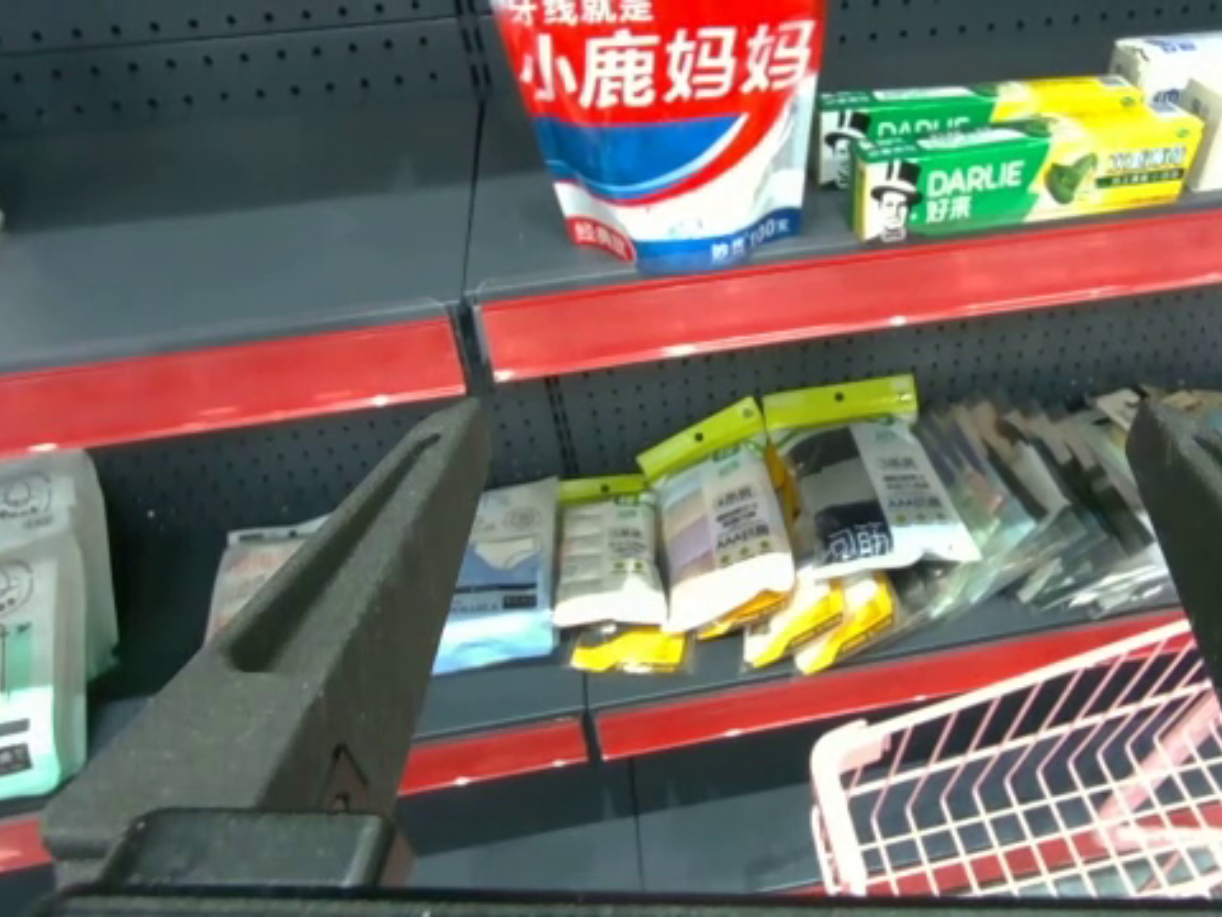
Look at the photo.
<question>Is the width of the pack at x=724, y=536 above 2.3 in?</question>
<answer>Yes.</answer>
<question>Work out how far the pack at x=724, y=536 is from the camera's viewpoint.</question>
<answer>About 30.7 in.</answer>
